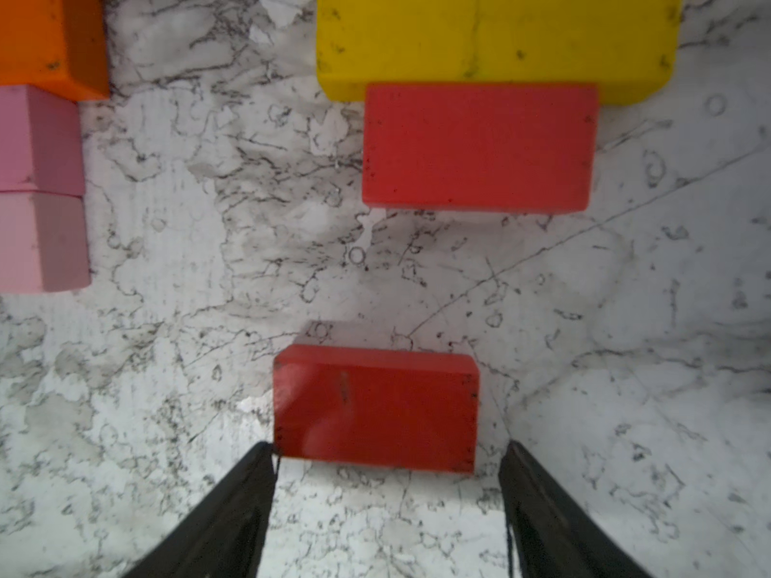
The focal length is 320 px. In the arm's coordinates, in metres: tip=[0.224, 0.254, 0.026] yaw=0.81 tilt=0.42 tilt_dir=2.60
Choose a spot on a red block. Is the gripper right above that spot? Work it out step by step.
Red block: at (364, 406)
Spot straight below the gripper: (393, 465)
Gap right in the image ≈ -0.008 m
Gap up in the image ≈ 0.017 m
Image right, in the arm's axes = (cos(yaw), sin(yaw)) = (cos(0.81), sin(0.81)) = (0.689, 0.724)
Image up, in the arm's axes = (-sin(yaw), cos(yaw)) = (-0.724, 0.689)
Move = gap right · image right + gap up · image up = -0.008 · (0.689, 0.724) + 0.017 · (-0.724, 0.689) = (-0.018, 0.006) m
Target = tip + move = (0.224, 0.254) + (-0.018, 0.006) = (0.206, 0.260) m
Distance to move = √((-0.018)² + 0.006²) = 0.019 m
Lined up (within 0.02 m)? 0.019 < 0.02, so yes
